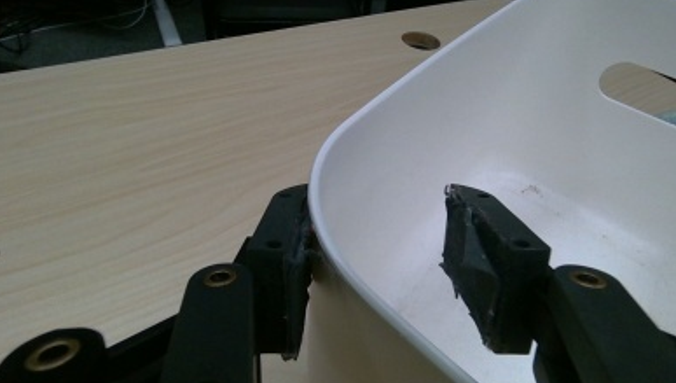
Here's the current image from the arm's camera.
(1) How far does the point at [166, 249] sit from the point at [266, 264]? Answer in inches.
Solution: About 7.7 inches
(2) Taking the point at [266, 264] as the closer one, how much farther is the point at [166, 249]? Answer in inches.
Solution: About 6.7 inches
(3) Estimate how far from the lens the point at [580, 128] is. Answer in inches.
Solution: About 10.2 inches
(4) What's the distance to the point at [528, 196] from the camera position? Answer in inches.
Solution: About 10.8 inches
